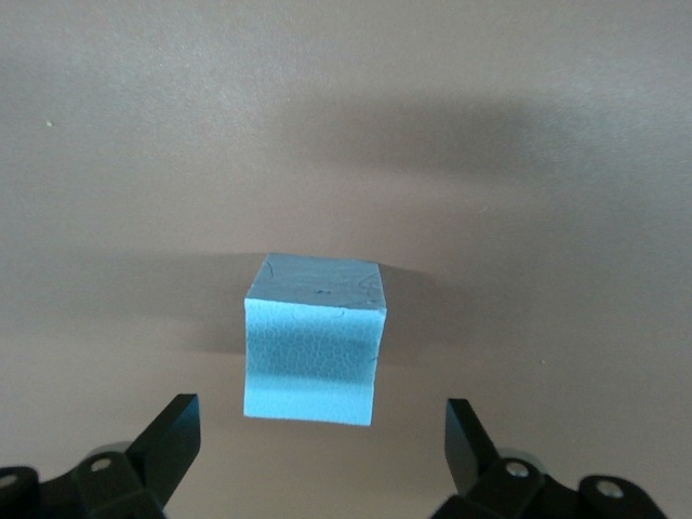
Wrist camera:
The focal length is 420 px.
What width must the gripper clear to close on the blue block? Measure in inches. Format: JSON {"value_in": 2.1}
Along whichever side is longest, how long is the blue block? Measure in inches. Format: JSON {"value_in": 3.0}
